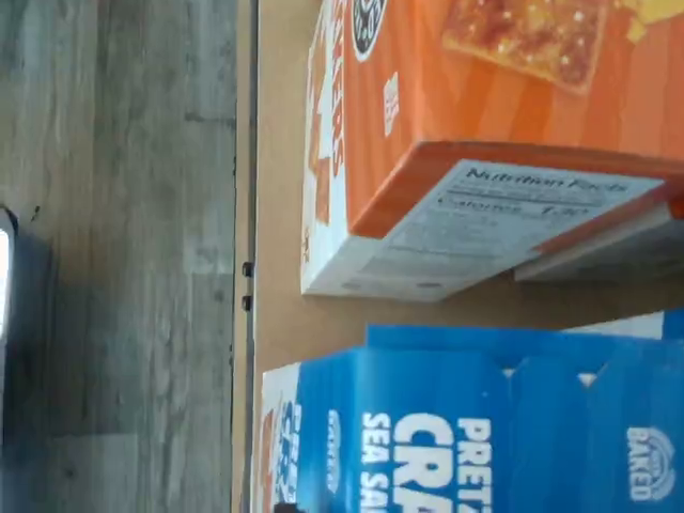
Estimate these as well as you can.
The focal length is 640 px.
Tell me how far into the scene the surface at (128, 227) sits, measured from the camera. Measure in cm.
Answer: 102.5 cm
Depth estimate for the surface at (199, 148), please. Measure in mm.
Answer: 1074 mm
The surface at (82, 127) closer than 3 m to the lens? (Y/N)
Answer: Y
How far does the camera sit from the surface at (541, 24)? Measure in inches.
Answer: 5.4 in
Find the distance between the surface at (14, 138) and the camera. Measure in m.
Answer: 1.020 m
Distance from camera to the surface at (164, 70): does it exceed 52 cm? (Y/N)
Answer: Y
